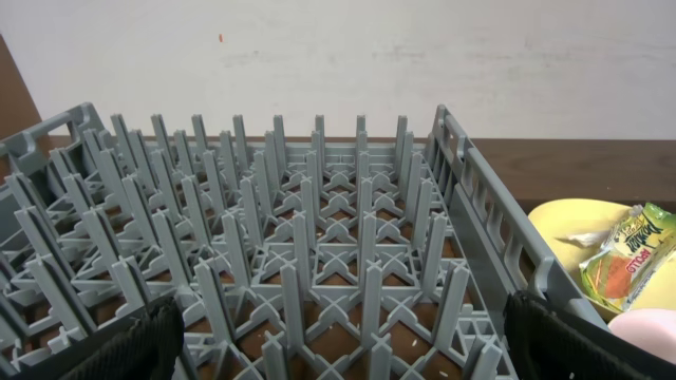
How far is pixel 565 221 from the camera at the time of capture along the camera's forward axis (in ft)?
1.274

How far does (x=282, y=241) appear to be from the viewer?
0.362 metres

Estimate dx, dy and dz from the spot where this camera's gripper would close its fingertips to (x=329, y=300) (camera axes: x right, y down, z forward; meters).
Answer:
(-0.009, 0.055, 0.183)

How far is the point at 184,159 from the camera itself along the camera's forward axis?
465mm

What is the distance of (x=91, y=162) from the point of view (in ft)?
1.481

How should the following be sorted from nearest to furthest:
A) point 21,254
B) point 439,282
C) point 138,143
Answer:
point 439,282
point 21,254
point 138,143

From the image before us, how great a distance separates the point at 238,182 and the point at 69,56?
385mm

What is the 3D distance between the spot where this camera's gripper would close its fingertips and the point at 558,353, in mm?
52

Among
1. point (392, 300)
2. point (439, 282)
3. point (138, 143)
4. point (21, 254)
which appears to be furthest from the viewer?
point (138, 143)

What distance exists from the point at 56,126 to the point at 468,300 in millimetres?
505

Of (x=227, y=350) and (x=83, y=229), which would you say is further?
(x=83, y=229)

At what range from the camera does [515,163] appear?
53.3 centimetres

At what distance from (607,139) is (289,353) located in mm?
665

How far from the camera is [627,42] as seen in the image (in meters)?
0.529

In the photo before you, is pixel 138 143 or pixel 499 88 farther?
pixel 499 88

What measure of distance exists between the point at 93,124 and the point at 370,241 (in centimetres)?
42.7

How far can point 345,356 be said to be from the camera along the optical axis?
0.239 meters

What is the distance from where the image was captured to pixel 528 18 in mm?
514

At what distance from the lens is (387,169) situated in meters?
0.487

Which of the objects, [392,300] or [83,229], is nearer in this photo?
[392,300]

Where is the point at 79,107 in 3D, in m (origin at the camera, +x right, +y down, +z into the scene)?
(-0.346, -0.111, 0.449)

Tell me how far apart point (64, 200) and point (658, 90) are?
89.7 cm

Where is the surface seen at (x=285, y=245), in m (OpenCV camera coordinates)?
(-0.055, 0.055, 0.345)

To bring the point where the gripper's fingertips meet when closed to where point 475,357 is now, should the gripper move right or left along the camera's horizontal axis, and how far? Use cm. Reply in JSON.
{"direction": "right", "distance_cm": 7.0}

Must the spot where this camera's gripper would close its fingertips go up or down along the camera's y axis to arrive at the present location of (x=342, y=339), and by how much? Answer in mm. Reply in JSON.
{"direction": "down", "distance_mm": 84}

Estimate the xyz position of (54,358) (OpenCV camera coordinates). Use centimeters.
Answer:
(-5.1, 3.0, 6.1)
